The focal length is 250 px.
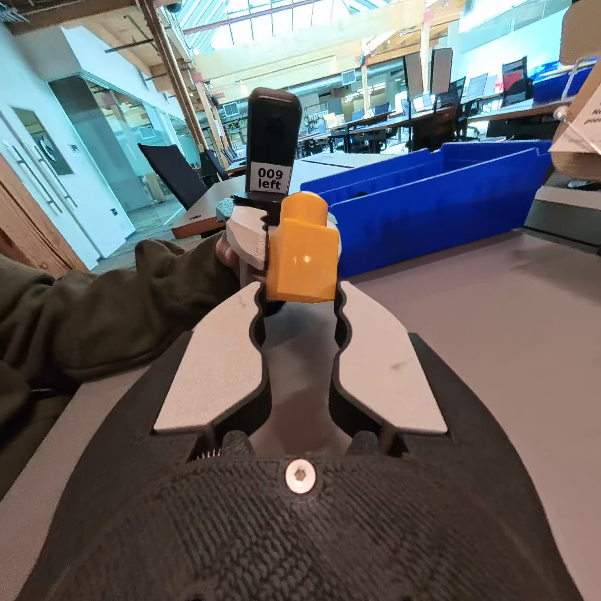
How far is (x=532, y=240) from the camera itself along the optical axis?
0.322 meters

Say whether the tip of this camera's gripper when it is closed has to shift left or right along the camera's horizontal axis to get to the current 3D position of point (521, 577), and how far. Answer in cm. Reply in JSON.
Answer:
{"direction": "right", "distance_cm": 3.4}

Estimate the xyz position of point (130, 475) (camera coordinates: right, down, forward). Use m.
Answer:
(-0.036, 0.037, 0.054)

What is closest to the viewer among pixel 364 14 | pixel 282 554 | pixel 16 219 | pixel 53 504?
pixel 282 554

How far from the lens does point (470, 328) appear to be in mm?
225

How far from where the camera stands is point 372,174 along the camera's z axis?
0.467 metres

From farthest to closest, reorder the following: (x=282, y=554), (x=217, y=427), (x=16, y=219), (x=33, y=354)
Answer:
1. (x=16, y=219)
2. (x=33, y=354)
3. (x=217, y=427)
4. (x=282, y=554)

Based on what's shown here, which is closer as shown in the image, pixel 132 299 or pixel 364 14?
pixel 132 299

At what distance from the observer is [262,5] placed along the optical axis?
483.5cm

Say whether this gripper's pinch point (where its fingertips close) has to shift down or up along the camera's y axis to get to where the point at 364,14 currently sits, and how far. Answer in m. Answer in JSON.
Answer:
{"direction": "up", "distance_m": 5.597}

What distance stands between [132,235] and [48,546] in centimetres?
604.5

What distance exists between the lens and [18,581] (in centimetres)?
14.6

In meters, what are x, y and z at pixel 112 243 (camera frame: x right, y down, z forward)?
(-3.151, -0.956, 4.220)

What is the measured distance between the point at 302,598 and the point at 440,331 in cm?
23.3

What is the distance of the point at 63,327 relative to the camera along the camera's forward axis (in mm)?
275

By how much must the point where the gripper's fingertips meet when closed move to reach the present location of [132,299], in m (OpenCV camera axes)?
(-0.186, 0.007, 0.135)

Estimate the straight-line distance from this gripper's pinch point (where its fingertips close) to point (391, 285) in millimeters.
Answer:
200

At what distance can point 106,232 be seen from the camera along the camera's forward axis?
4.162 m

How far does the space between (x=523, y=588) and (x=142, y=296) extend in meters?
0.325

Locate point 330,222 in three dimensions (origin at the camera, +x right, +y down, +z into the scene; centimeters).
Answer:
(2.3, -6.1, 19.6)

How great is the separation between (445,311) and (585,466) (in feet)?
0.462

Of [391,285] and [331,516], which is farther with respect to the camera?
[391,285]

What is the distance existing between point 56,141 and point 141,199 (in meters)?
1.343

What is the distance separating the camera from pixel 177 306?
0.281 metres

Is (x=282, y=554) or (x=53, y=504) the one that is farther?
(x=53, y=504)

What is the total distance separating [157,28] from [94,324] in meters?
5.497

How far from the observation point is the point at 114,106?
4505mm
